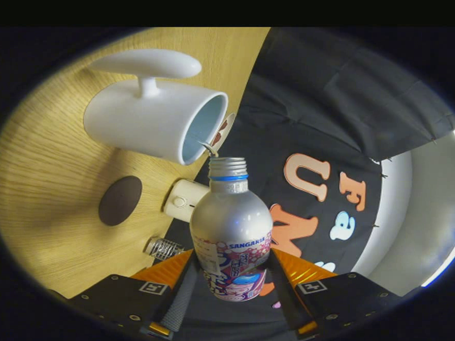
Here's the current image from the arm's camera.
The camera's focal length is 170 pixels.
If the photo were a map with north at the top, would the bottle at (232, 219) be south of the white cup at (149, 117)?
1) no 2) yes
2

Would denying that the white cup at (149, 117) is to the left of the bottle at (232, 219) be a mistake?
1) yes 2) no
1

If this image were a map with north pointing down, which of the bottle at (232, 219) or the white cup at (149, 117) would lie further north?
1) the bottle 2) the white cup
1

